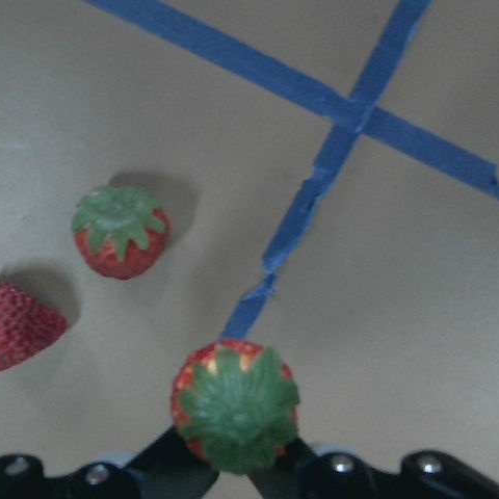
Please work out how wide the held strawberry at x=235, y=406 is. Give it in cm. ~3.2cm
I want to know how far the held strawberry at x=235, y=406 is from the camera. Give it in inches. ~4.5in
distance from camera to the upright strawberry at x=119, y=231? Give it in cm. ~14.9cm
